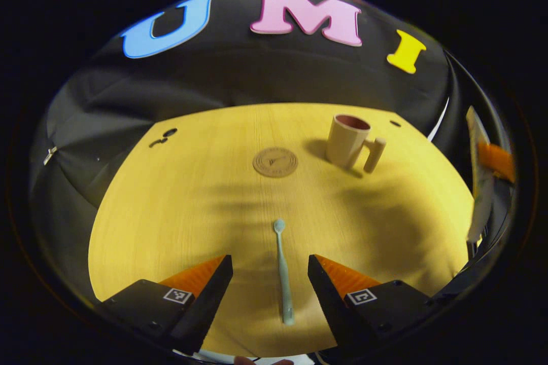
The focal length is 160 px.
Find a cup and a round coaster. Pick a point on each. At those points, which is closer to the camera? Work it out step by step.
Cup: pixel (349, 128), depth ≈ 24.9 cm
Round coaster: pixel (275, 160), depth ≈ 34.0 cm
Compare the depths: 24.9 < 34.0
Answer: cup
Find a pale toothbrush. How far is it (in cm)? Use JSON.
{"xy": [279, 224], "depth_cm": 23.7}
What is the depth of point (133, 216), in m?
0.23
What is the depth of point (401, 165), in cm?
33.6
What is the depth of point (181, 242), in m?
0.21
